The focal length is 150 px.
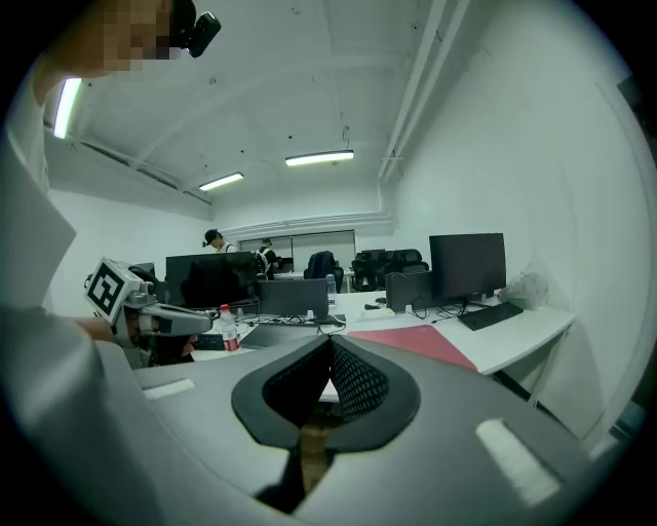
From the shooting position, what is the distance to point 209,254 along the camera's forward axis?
0.820 metres

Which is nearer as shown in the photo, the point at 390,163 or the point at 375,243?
the point at 390,163

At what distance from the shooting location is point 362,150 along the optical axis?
2844mm

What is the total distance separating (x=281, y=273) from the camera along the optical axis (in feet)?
12.915

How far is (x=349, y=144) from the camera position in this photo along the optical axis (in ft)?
8.441

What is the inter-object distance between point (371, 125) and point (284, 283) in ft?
9.910

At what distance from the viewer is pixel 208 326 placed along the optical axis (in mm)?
186

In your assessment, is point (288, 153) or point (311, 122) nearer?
point (311, 122)

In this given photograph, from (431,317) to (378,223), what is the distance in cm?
334.4

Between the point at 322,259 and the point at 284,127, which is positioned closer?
the point at 322,259

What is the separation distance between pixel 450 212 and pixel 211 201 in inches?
239.69

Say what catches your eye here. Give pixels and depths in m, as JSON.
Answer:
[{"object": "pink mat", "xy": [417, 341], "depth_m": 0.572}]

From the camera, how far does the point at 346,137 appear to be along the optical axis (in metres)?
2.504

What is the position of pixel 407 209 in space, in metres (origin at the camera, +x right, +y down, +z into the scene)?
(1.533, -1.009, 2.838)

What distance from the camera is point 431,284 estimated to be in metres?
0.840

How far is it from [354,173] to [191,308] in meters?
4.010

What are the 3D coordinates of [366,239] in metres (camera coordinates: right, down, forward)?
(0.946, -0.507, 3.929)

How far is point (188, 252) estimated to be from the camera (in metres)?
3.262
